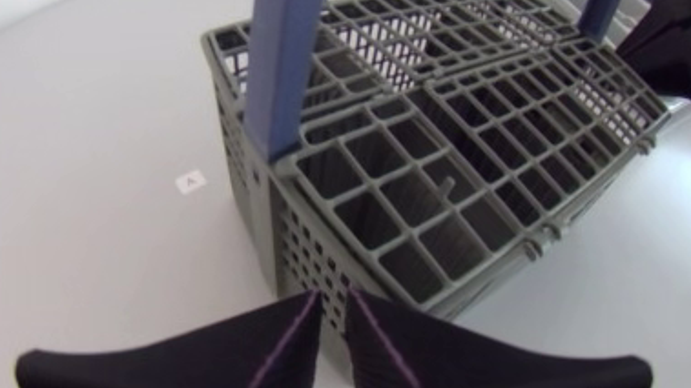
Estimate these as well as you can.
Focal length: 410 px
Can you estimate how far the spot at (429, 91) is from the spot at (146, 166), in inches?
around 8.0 inches
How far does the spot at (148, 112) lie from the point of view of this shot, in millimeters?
around 294 millimeters
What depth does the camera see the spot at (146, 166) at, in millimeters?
around 264 millimeters
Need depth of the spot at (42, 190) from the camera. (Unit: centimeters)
around 24.0 centimeters
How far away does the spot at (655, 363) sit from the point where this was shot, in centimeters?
around 21.7 centimeters
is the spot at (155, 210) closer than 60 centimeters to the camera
yes
